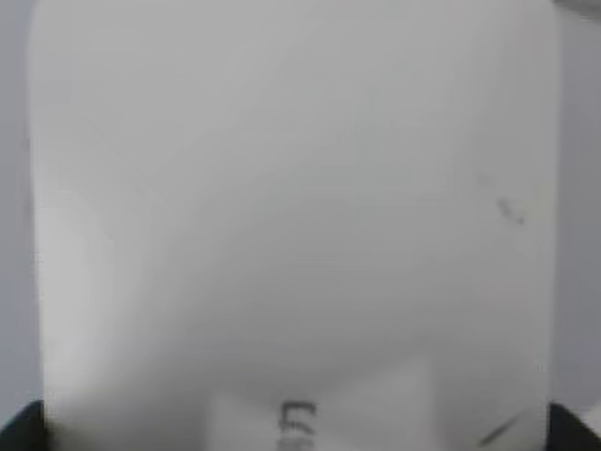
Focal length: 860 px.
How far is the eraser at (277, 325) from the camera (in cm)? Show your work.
Physical size ≈ 5.9 cm
Edges: (41, 325), (552, 325)
Size in pixels = 552 − 41 = 511 px
Depth = focal length × physical size ÷ size in pixels = 860 × 5.9 ÷ 511 = 9.9 cm
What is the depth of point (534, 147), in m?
0.097
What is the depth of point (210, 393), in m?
0.102
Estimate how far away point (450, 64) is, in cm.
9.5
